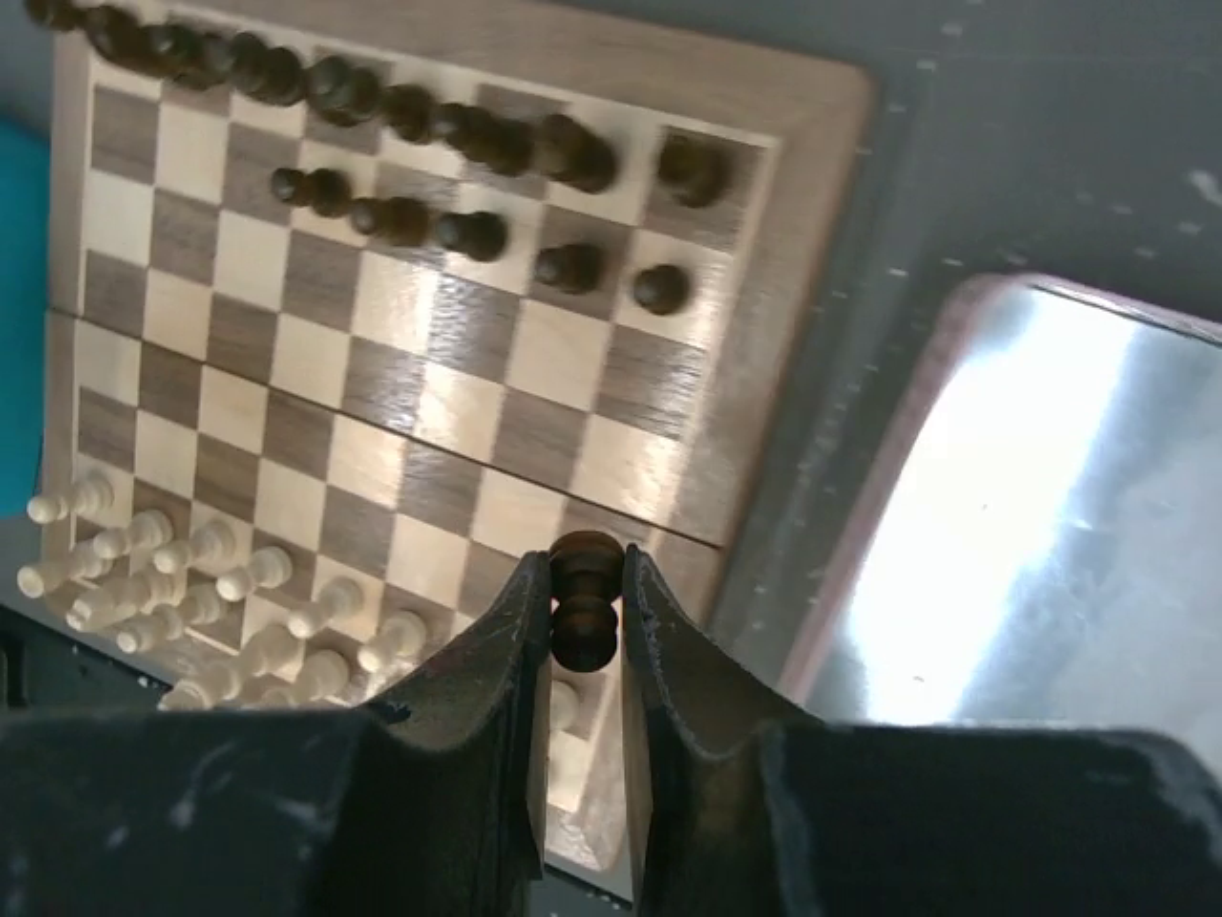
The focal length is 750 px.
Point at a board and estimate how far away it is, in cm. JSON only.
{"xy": [396, 415], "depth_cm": 26.4}
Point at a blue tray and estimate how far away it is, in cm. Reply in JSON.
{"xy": [31, 277], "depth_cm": 31.2}
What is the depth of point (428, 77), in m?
0.235
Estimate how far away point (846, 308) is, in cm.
23.7
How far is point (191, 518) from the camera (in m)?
0.305
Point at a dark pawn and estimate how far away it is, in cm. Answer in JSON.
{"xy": [587, 558], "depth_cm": 14.2}
